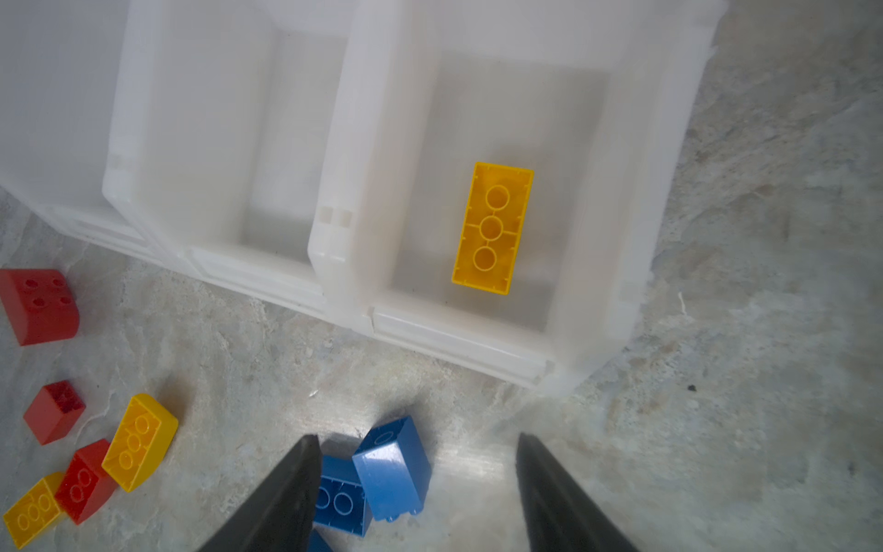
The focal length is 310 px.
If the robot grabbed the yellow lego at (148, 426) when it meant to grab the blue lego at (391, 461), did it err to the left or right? Left
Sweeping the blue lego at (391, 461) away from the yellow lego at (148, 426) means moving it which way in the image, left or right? Right
